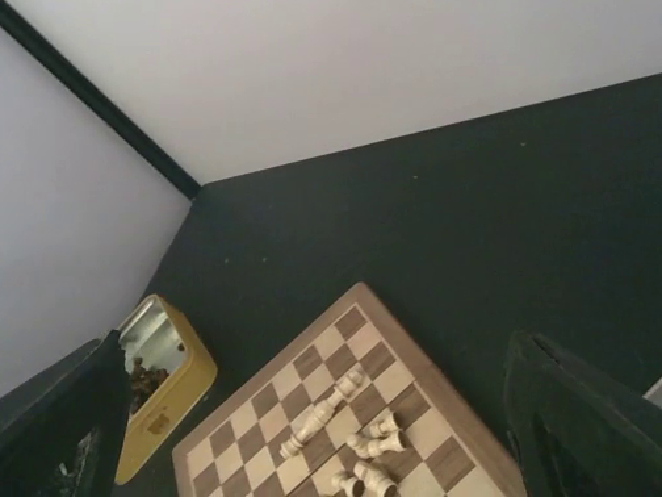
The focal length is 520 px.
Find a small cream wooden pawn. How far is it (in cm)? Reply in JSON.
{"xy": [347, 385], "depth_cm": 48.4}
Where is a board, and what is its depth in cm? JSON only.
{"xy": [230, 456], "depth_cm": 52.2}
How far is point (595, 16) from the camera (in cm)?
55.2
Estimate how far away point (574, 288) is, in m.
0.45
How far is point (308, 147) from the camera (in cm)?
89.1
